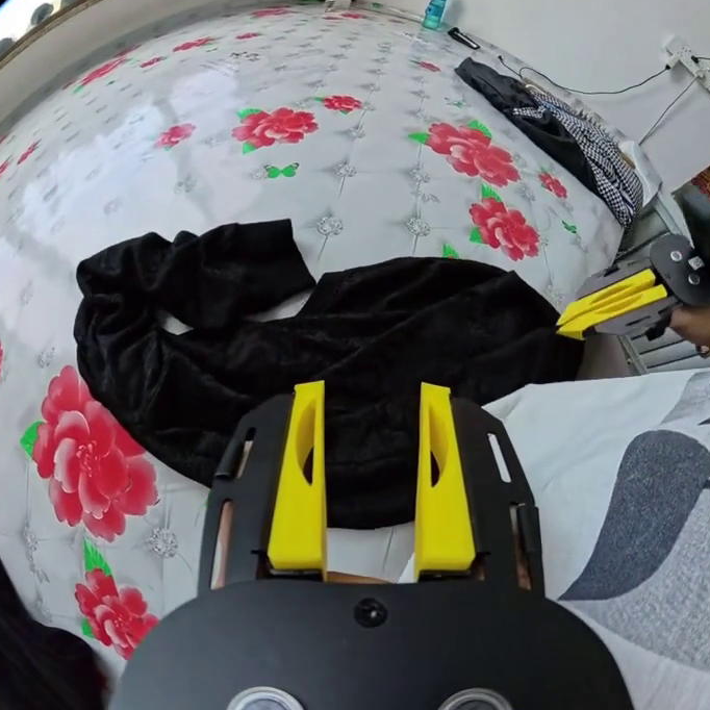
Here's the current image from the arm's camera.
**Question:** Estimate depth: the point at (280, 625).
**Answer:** about 3.9 cm

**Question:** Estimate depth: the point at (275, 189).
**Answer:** about 34.7 cm

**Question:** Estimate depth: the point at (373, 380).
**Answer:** about 27.6 cm

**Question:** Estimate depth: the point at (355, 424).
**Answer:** about 26.1 cm

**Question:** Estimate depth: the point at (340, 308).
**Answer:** about 30.2 cm

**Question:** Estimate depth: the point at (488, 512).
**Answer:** about 6.5 cm

